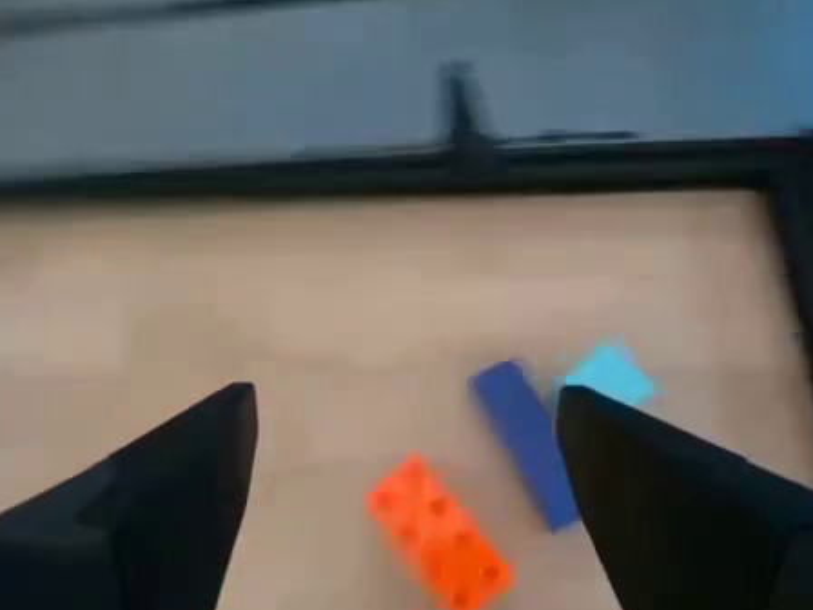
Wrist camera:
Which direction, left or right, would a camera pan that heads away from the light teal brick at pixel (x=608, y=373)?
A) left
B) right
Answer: A
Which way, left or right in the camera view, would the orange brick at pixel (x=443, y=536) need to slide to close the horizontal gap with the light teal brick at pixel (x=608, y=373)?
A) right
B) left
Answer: A
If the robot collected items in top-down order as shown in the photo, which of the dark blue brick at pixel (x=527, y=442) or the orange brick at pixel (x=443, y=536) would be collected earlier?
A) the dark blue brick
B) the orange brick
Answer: A
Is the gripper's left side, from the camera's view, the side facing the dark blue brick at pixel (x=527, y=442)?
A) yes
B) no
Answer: B
